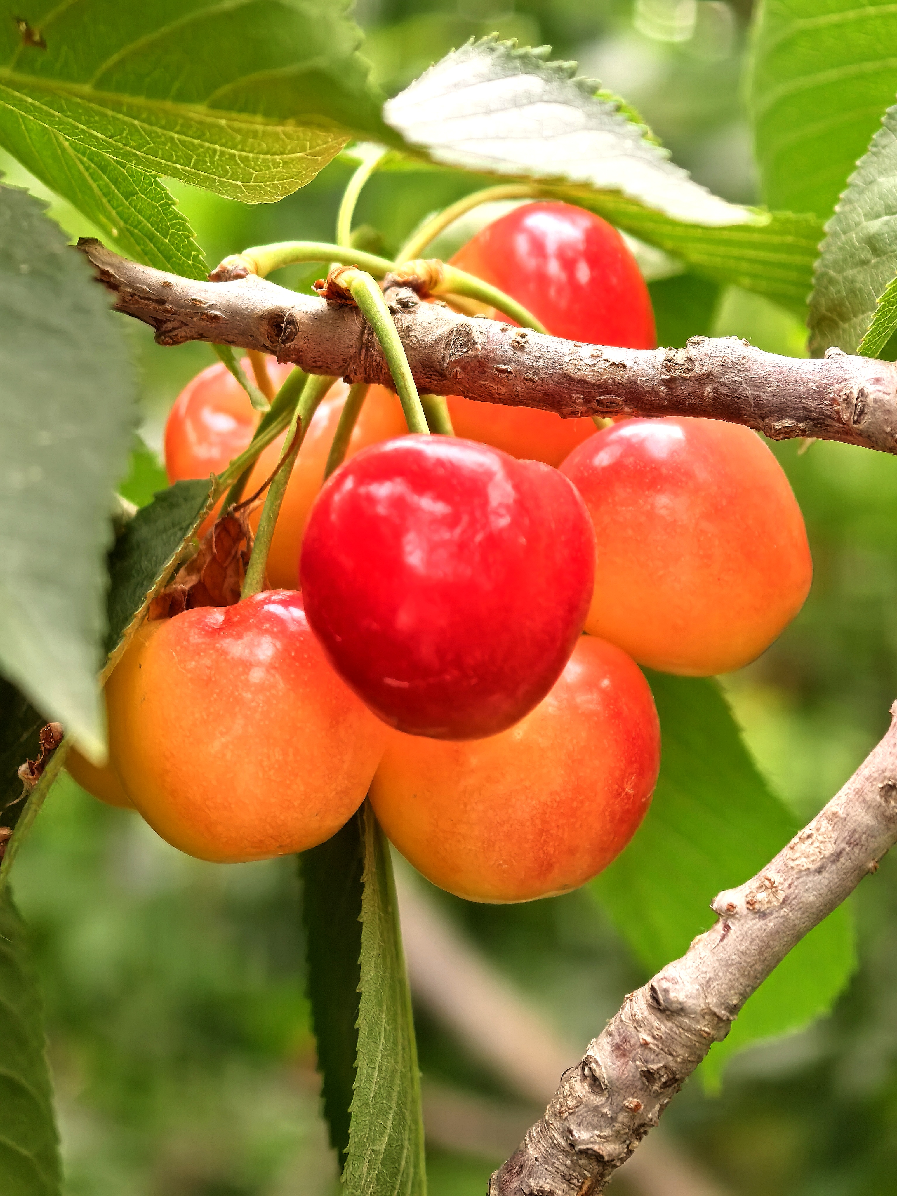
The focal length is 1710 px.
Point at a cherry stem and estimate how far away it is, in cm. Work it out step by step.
Pixel: (281, 480)
Edges: (241, 599), (317, 375)
Apparent size = √((317 - 241)² + (599 - 375)²) = 237 px
True size ≈ 2.0 cm
Depth = focal length · true size / apparent size = 1710 · 2.0 / 237 = 14.4 cm
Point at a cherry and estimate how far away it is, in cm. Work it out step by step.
Pixel: (446, 581)
Edges: (396, 440), (501, 730)
Apparent size = √((501 - 396)² + (730 - 440)²) = 308 px
True size ≈ 2.2 cm
Depth = focal length · true size / apparent size = 1710 · 2.2 / 308 = 12.2 cm
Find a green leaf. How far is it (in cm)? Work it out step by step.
Pixel: (694, 245)
Edges: (342, 156), (812, 263)
Apparent size = √((812 - 342)² + (263 - 156)²) = 482 px
True size ≈ 4.9 cm
Depth = focal length · true size / apparent size = 1710 · 4.9 / 482 = 17.4 cm
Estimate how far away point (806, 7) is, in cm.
18.6
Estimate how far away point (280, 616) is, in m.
0.140
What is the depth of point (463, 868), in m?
0.145
